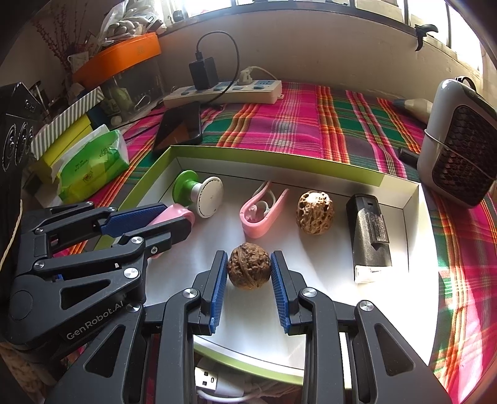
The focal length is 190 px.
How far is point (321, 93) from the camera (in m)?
0.32
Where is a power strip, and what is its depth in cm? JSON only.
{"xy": [261, 91], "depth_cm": 28.3}
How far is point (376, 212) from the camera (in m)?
0.12
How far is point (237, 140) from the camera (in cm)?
22.8
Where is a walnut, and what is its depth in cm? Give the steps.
Location: (249, 264)
Edges: (249, 242), (249, 289)
Apparent size = 289 - 242 = 47 px
Physical size ≈ 2.9 cm
Depth = focal length · physical size / apparent size = 190 · 2.9 / 47 = 11.7 cm
